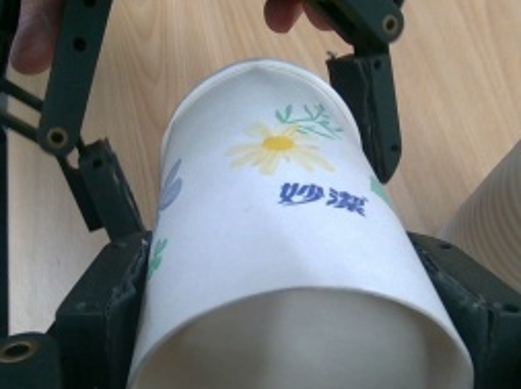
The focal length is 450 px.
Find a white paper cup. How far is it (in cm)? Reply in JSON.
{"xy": [301, 379], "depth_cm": 7.6}
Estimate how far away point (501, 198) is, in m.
0.161
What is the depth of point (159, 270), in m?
0.075
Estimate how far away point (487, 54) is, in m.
0.286
